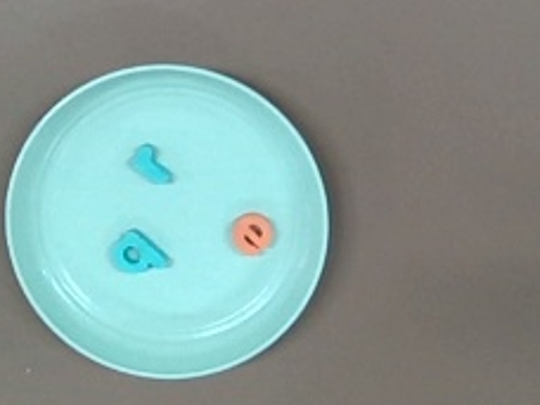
How wide should I open the fingers to get around the blue plate in cm? Round it.
Answer:
about 20cm
What depth does the camera see the blue plate at in cm? Round it.
Answer:
about 58cm
